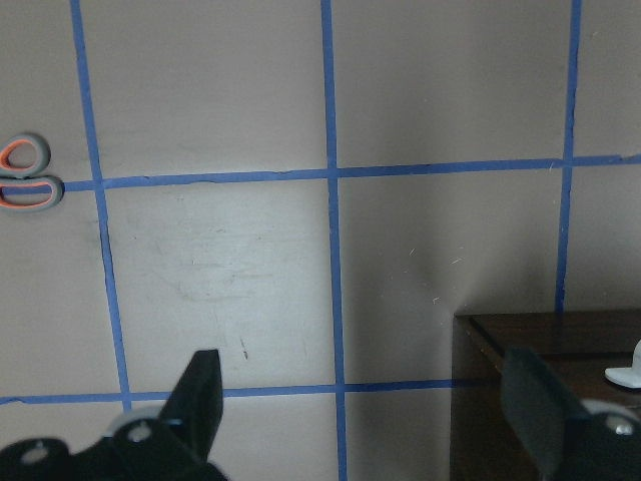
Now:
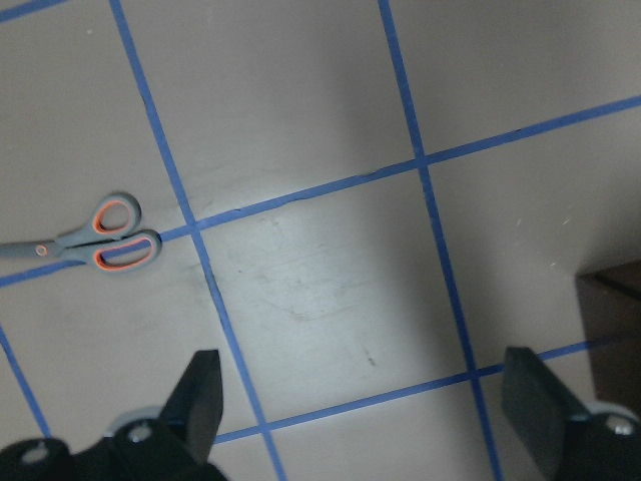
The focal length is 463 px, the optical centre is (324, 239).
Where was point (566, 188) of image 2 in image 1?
[462, 231]
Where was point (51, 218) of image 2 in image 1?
out of view
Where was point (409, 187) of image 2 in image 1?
[316, 194]
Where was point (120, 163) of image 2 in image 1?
[40, 105]
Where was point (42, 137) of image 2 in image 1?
out of view
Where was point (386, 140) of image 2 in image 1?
[303, 145]
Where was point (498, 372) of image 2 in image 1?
[364, 391]
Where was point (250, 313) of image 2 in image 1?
[137, 280]
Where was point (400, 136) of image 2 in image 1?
[317, 144]
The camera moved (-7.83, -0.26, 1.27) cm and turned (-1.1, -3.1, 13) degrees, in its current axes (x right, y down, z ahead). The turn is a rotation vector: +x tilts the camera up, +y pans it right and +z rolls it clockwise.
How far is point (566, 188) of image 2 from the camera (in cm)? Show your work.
Same point in image 1: (462, 231)
Lens distortion: small
Without the rotation = (462, 231) rotated by (1.1, 3.1, -13) degrees = (483, 188)
Shift in x = 483 - 566 = -83 px
Pixels from centre = 483 - 324 = 159 px
Depth = (focal length * move right - pixels from centre * move ahead) / shift = (463 * (-7.83) - 159 * 1.27) / (-83) = (-3625.29 - 201.93) / (-83) = -3827.22 / (-83) = 46.1 cm
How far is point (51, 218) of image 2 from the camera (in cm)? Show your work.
Same point in image 1: out of view, so can't triangulate
Depth by eye ~ 46.8 cm
